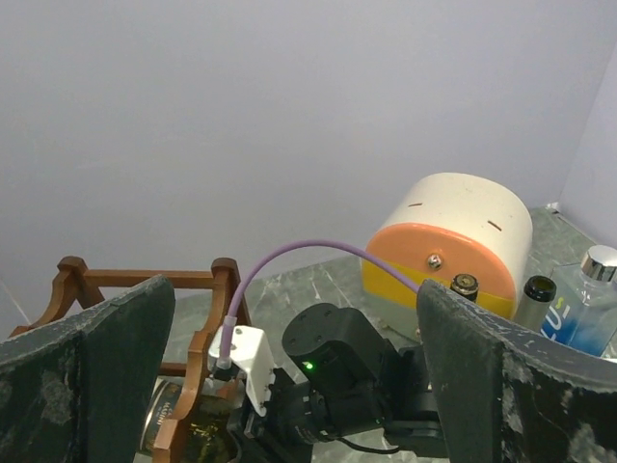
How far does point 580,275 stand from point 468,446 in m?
0.412

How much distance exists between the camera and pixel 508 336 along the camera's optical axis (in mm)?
90

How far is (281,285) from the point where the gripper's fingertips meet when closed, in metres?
0.709

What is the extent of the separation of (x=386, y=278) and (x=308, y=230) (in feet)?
0.804

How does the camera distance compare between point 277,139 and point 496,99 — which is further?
point 496,99

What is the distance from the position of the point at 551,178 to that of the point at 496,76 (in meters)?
0.333

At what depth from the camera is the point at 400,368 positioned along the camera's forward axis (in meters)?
0.358

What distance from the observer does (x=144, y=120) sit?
0.642m

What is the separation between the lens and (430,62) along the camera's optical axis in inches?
28.26

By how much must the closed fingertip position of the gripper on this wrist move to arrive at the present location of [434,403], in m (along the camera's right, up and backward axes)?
(0.100, -0.112, -0.162)

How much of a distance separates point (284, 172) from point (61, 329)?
0.678 metres

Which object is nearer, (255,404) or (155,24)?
(255,404)

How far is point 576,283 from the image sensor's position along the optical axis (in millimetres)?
429

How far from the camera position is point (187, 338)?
0.760 m

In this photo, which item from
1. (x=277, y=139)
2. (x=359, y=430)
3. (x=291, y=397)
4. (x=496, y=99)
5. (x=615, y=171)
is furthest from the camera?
(x=615, y=171)

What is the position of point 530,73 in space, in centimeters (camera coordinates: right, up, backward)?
(42.2, 29.9, -78.3)

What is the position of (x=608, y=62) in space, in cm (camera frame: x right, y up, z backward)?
(59.6, 33.5, -81.4)

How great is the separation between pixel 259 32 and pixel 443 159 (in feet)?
1.442

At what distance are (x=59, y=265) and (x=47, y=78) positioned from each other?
26.3 centimetres

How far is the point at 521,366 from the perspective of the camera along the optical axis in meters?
0.075

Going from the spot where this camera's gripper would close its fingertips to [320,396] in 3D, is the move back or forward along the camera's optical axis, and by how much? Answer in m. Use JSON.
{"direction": "forward", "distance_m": 0.220}

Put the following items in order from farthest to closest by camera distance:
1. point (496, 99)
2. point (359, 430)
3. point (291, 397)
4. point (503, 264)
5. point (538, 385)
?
1. point (496, 99)
2. point (503, 264)
3. point (291, 397)
4. point (359, 430)
5. point (538, 385)

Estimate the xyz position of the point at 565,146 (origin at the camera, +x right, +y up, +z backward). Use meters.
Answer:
(0.569, 0.189, -0.912)

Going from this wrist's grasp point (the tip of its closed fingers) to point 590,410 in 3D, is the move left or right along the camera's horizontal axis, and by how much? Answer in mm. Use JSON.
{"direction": "right", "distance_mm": 43}

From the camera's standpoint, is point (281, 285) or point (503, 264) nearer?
point (503, 264)

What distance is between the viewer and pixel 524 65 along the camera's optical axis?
769 millimetres

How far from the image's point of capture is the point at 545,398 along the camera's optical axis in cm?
6.6
